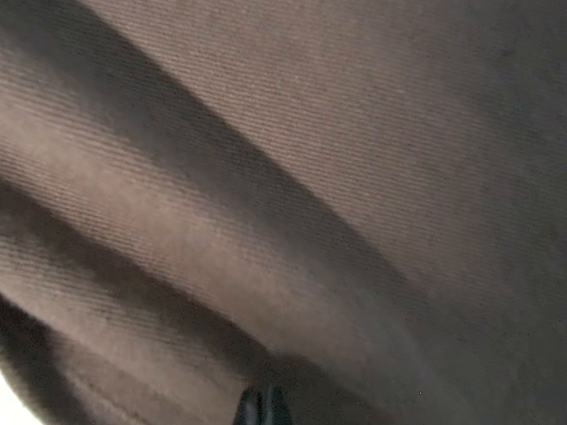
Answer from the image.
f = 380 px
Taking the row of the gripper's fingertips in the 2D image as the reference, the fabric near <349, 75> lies above it.
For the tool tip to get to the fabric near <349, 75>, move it 29 millimetres to the right, 66 millimetres up and 45 millimetres forward.
